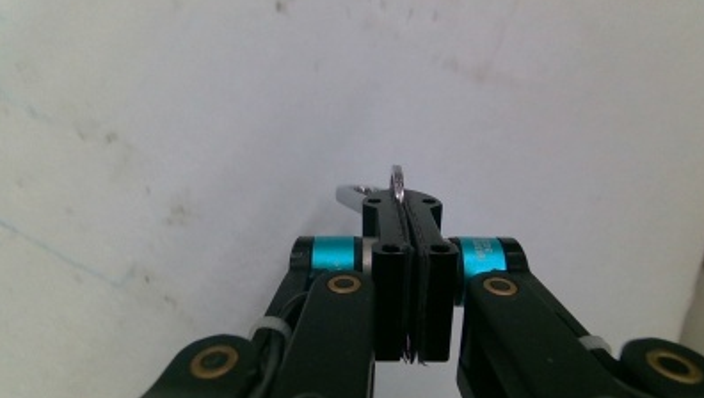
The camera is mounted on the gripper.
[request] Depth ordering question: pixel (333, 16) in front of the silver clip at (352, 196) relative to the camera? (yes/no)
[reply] no
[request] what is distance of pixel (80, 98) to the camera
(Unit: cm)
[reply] approximately 20.4 cm
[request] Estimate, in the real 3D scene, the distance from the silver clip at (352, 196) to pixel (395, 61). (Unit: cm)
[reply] approximately 8.4 cm
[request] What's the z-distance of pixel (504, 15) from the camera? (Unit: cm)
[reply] approximately 22.8 cm
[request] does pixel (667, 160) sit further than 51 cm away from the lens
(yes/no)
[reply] no
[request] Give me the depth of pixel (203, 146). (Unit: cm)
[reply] approximately 19.9 cm
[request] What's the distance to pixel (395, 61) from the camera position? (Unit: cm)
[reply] approximately 21.6 cm
